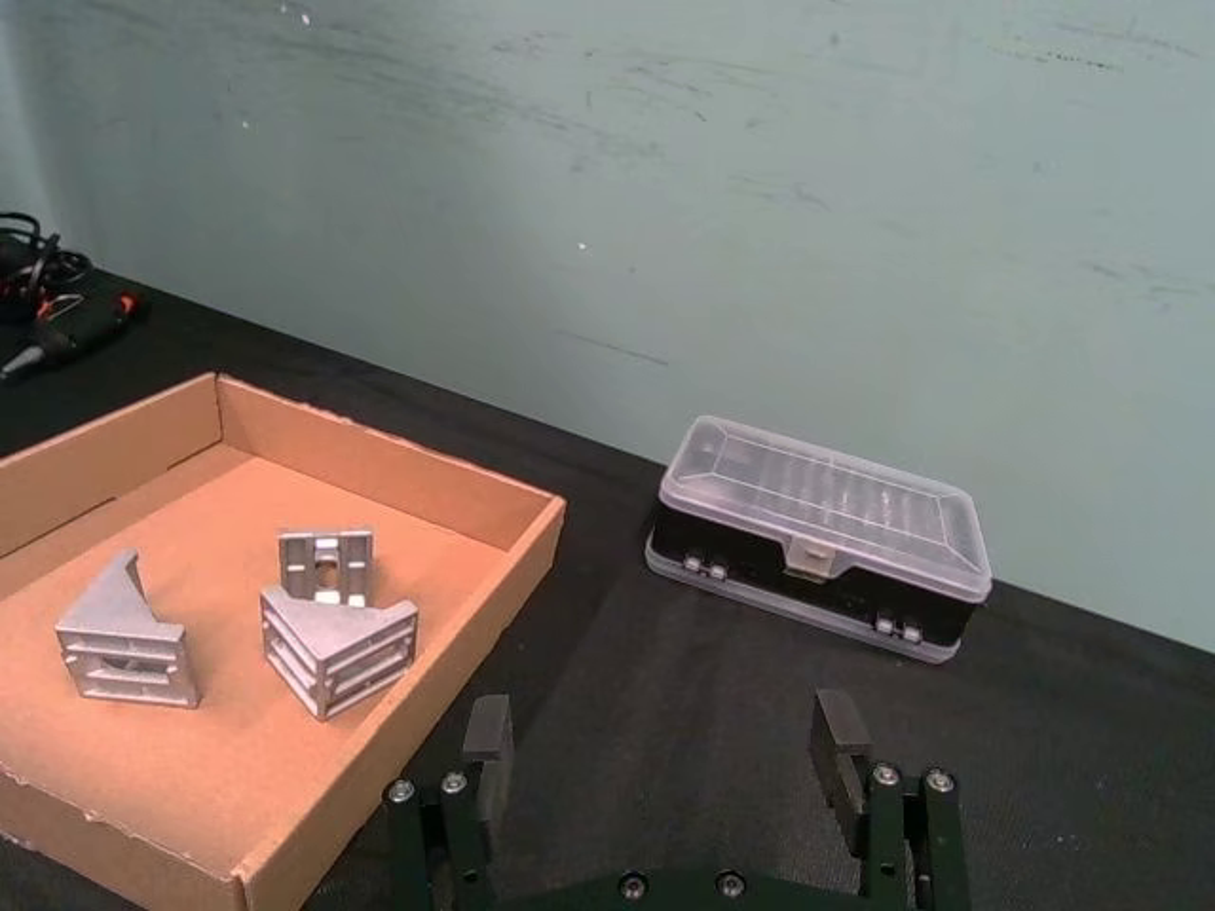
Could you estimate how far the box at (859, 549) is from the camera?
Looks like 33.9 cm.
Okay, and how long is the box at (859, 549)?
Approximately 15.3 cm.
